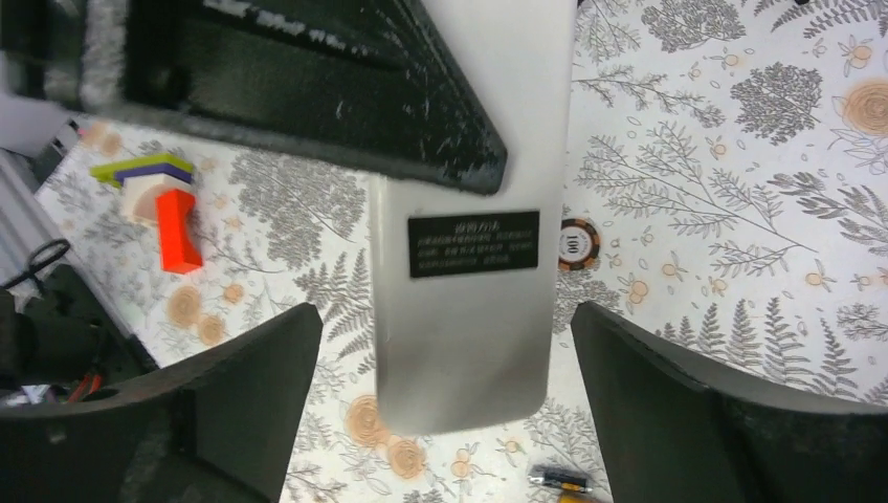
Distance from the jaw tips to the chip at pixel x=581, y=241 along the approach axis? 14.4 centimeters
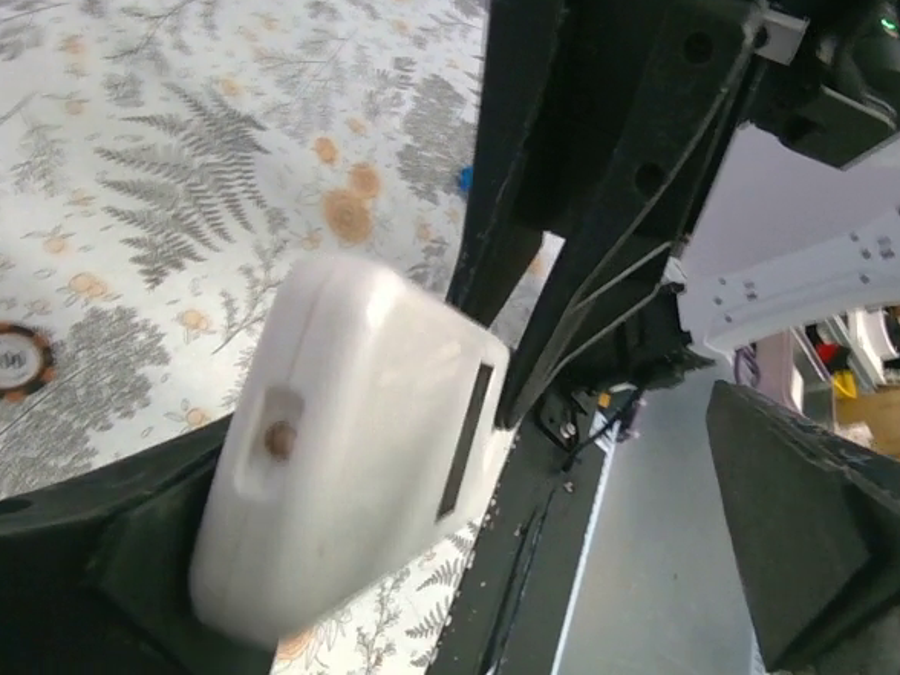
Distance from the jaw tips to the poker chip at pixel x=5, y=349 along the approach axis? 11.3 centimeters
